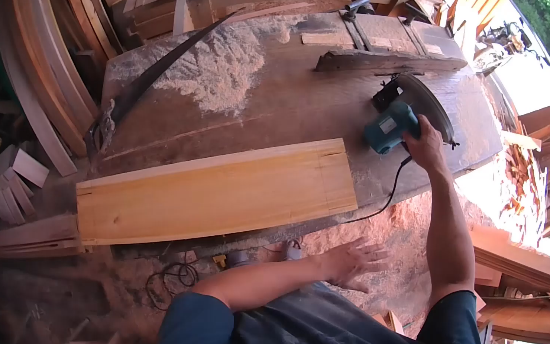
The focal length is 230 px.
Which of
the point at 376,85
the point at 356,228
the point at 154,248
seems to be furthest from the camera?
the point at 356,228

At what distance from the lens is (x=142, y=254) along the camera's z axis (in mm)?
518

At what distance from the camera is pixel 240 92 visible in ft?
1.978

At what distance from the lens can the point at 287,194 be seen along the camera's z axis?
20.03 inches

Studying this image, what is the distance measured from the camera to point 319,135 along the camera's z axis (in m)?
0.604

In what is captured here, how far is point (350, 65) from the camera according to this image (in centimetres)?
60.2

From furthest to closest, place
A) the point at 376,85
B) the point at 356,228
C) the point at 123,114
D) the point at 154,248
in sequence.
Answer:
the point at 356,228 > the point at 376,85 > the point at 123,114 > the point at 154,248

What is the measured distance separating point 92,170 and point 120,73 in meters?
0.346

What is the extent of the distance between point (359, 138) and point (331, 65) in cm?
23.2

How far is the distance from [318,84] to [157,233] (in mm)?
593

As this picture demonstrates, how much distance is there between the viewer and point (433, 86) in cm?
66.5

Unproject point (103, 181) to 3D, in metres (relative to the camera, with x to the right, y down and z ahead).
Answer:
(-0.472, 0.027, 0.497)

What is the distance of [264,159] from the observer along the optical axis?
20.17 inches

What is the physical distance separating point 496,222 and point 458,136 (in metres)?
2.087

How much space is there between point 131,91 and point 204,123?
300mm

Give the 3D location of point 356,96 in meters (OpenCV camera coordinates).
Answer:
(0.240, -0.224, 0.621)

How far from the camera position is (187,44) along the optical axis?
0.629 meters

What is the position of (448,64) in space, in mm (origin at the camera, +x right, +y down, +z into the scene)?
(662, -417, 619)

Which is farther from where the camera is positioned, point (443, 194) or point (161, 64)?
point (161, 64)

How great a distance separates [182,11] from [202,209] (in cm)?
81.8

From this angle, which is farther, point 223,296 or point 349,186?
point 349,186

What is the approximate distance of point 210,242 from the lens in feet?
1.724

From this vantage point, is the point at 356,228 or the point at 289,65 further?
the point at 356,228
